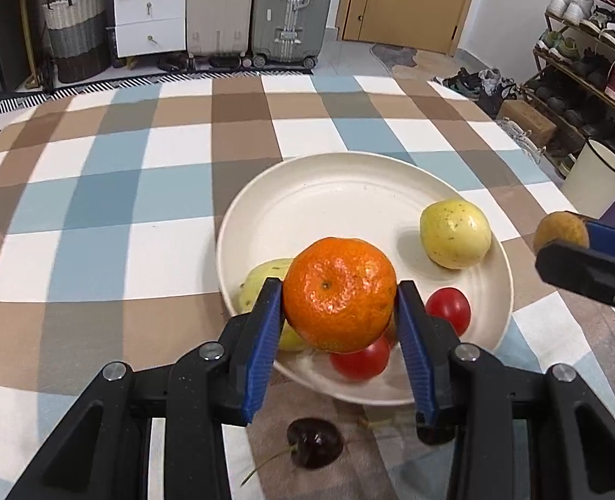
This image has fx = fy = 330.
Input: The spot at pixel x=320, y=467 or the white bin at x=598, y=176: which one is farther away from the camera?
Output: the white bin at x=598, y=176
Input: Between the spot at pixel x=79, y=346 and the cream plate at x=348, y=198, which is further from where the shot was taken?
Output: the cream plate at x=348, y=198
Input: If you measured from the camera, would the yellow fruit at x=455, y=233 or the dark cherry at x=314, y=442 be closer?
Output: the dark cherry
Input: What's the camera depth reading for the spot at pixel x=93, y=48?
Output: 142.2 cm
